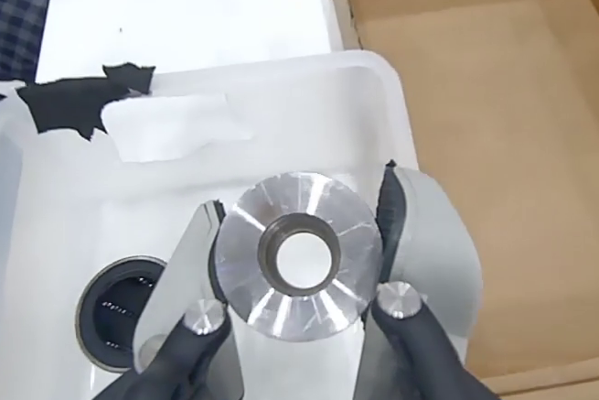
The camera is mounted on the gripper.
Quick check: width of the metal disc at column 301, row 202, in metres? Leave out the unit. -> 0.04
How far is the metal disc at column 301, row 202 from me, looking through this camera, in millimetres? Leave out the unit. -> 112
